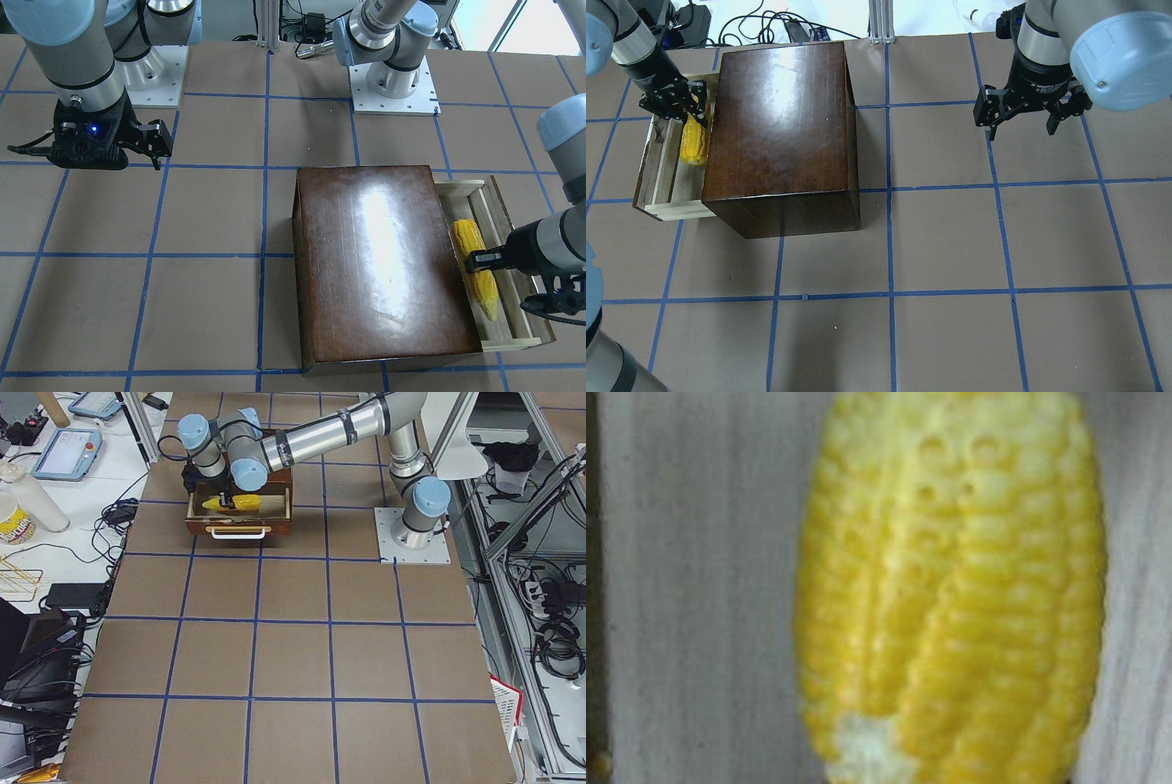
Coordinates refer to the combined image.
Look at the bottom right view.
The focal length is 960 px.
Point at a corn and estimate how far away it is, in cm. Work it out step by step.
Position in the image: (953, 575)
Edge pixels: (799, 542), (1105, 561)
Apparent size = √((1105 - 799)² + (561 - 542)²) = 307 px
True size ≈ 4.0 cm
Depth = focal length · true size / apparent size = 960 · 4.0 / 307 = 12.5 cm
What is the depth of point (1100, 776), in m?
0.208
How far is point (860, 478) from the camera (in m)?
0.121
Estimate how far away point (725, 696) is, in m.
0.198
